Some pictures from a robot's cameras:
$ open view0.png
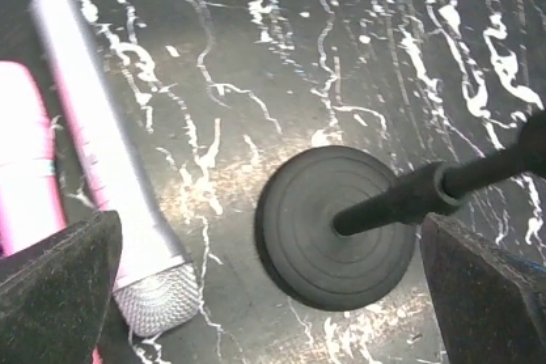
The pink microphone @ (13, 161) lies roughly 19.1 cm from the fingertips.
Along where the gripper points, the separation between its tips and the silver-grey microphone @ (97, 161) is 10.6 cm.
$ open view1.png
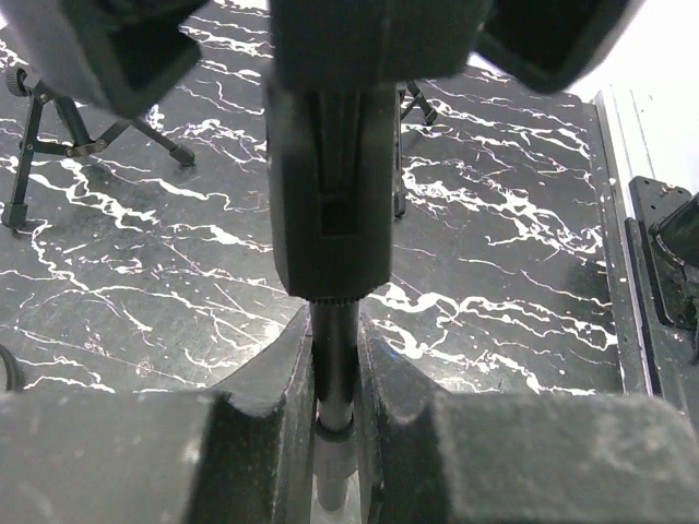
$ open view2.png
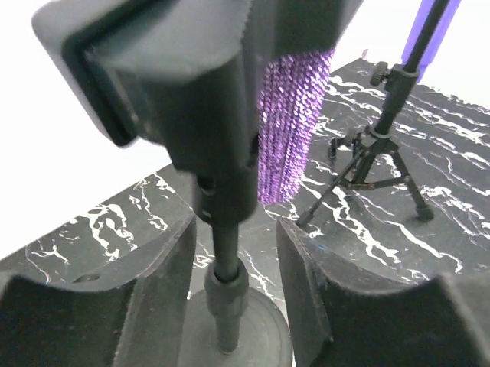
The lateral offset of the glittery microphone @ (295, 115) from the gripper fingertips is 2.2 cm right.
